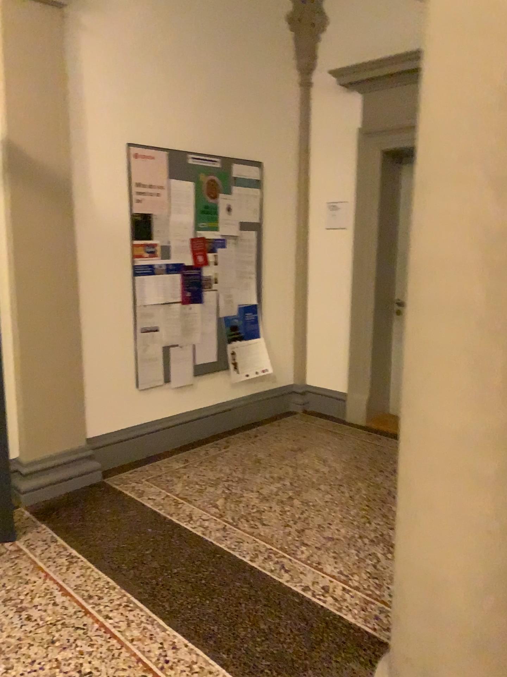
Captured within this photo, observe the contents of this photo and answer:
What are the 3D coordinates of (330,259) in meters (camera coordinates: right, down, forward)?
(0.65, -0.60, 4.68)

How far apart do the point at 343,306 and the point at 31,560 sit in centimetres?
293

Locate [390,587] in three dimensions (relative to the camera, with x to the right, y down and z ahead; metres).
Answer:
(0.38, 0.71, 1.56)

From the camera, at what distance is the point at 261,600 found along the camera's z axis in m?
2.35

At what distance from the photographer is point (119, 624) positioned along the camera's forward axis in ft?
7.21

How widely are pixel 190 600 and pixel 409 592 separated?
1.17 metres

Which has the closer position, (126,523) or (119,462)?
(126,523)

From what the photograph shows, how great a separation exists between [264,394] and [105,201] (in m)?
2.08

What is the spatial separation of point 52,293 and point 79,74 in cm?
131

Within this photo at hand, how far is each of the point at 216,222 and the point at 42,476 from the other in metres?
2.14

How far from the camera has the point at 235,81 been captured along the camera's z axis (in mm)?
4223

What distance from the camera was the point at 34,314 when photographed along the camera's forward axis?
320 cm

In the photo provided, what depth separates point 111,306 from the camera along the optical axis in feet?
12.1

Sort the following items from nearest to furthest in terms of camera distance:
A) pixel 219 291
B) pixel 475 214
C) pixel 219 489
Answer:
pixel 475 214, pixel 219 489, pixel 219 291

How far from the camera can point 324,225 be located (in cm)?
470

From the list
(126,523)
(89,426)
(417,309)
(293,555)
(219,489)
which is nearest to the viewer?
(417,309)

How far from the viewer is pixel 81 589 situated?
7.90 ft

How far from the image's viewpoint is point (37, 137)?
3.12m

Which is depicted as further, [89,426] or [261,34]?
[261,34]

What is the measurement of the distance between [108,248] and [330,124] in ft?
6.98

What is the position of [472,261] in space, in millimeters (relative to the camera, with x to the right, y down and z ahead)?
(499, -157, 1274)

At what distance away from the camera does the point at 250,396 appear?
15.3ft

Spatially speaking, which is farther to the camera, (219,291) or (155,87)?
(219,291)
